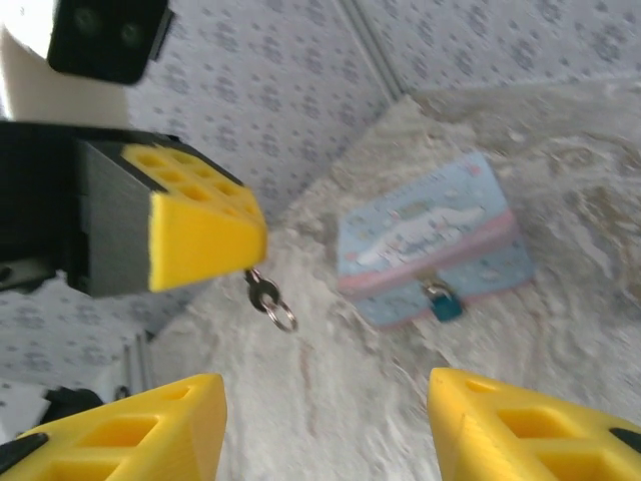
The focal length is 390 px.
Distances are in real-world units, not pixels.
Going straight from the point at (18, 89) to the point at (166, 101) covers 22.9 inches.
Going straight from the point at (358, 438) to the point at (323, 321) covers 6.1 inches.
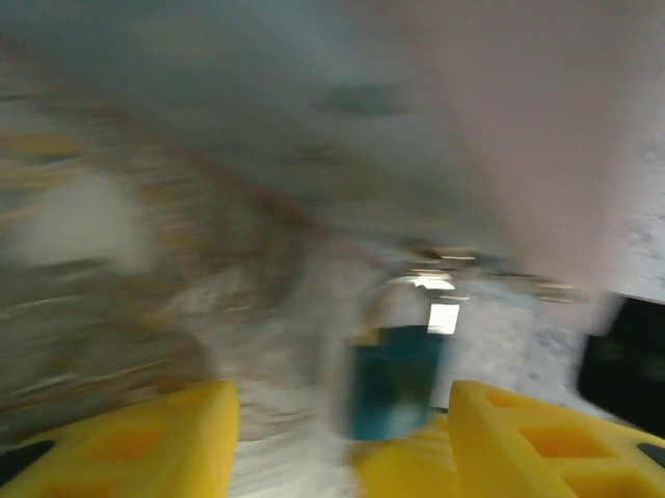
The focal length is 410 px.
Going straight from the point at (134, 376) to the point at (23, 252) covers 1.3 inches.
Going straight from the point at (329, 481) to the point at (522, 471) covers 5.0 inches.
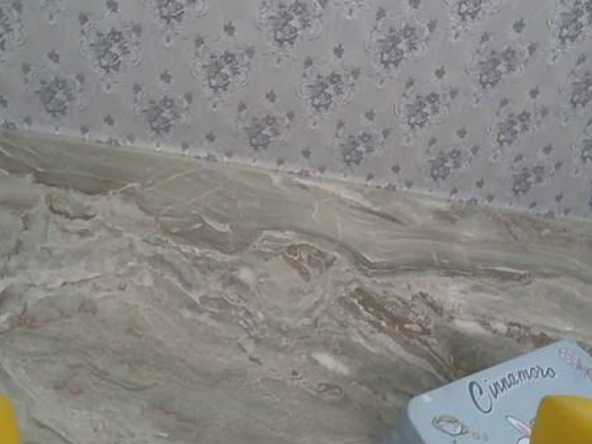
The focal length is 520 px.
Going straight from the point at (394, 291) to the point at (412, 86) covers 8.8 inches.
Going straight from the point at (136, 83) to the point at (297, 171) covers 8.3 inches.
